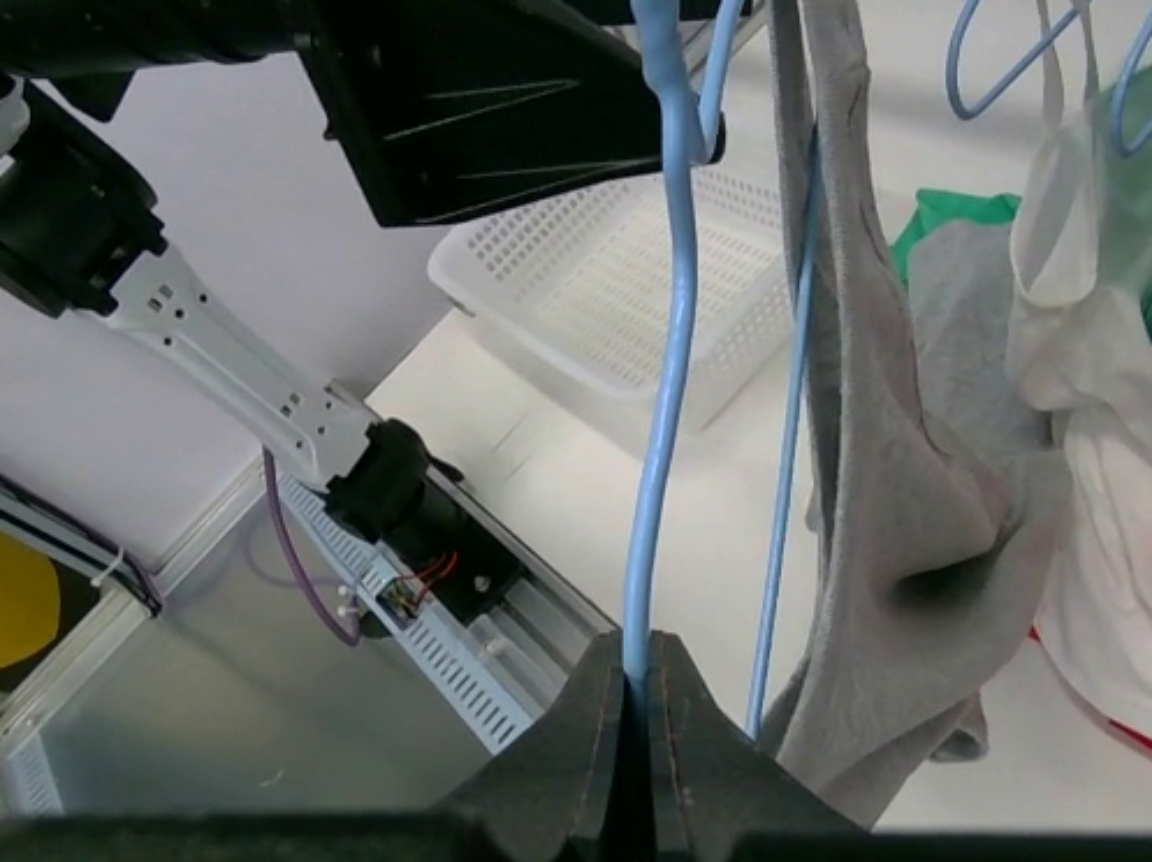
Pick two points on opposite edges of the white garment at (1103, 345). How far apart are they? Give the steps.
True span ~ 29.9 cm
Endpoints: (1078, 114), (1146, 736)
Span in pixels = sqrt((1146 - 1078)**2 + (736 - 114)**2) = 626 px
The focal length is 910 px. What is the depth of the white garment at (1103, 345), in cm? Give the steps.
Depth = focal length * true span / span in pixels = 910 * 29.9 / 626 = 43.5 cm
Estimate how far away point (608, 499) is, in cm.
73.8
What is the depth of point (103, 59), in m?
0.251
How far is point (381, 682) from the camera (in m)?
0.746
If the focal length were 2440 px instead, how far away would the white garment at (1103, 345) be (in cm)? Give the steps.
Depth = focal length * true span / span in pixels = 2440 * 29.9 / 626 = 116.5 cm
